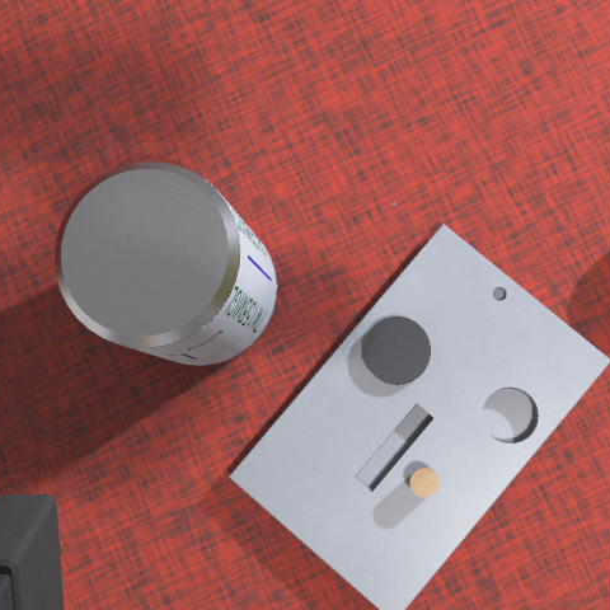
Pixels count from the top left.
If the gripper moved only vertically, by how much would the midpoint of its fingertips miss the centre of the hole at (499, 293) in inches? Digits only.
4
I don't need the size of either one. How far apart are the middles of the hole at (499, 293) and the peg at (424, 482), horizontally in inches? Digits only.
4
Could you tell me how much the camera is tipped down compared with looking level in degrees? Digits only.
80
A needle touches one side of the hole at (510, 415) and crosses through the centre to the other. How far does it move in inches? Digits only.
1
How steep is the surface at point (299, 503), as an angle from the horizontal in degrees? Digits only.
0
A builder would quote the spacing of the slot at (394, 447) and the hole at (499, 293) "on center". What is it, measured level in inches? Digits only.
3
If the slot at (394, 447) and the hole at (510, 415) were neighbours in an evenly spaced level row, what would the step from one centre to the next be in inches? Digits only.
2
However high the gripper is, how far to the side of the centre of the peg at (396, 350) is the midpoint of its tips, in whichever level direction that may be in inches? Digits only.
2
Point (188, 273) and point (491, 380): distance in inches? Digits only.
6
